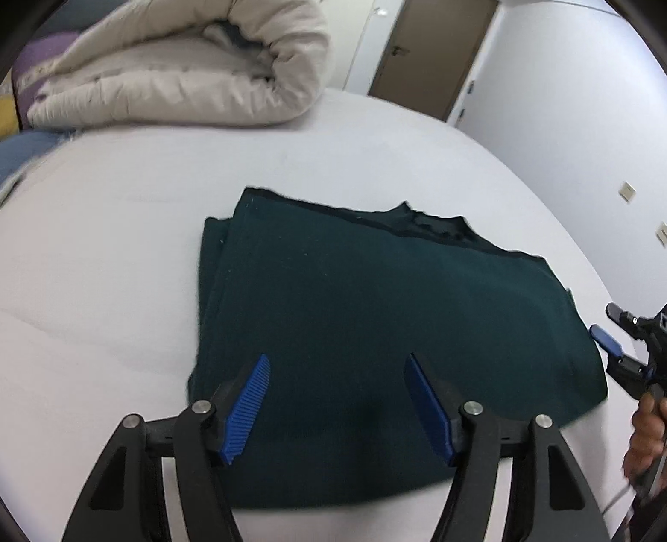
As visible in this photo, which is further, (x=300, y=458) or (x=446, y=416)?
(x=300, y=458)

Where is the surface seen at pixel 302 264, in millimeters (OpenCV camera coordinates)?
(-25, -5, 215)

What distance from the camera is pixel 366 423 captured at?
14.7cm

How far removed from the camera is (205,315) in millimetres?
166

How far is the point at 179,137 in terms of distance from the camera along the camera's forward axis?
35.7 cm

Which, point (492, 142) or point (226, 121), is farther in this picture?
point (492, 142)

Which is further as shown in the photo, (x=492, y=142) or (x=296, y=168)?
(x=492, y=142)

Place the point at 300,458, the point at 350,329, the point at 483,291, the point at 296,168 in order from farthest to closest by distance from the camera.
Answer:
the point at 296,168, the point at 483,291, the point at 350,329, the point at 300,458

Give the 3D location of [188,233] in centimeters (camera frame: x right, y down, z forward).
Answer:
(-14.3, -3.8, 23.0)

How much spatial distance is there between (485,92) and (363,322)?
2979mm

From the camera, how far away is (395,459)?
133 millimetres

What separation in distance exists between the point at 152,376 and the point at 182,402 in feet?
0.097

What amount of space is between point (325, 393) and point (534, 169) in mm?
2161

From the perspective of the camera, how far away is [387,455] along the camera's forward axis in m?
0.134

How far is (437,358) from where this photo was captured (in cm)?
19.2

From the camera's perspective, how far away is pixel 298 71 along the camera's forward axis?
343mm

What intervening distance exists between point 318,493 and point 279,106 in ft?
1.640

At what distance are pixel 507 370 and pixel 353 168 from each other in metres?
0.358

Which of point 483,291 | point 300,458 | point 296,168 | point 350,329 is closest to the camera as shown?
point 300,458

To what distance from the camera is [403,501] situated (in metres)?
0.115

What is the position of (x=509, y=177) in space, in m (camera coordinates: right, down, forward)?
(0.654, -0.358, 0.777)

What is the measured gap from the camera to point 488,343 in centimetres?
21.5

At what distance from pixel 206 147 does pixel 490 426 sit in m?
0.454
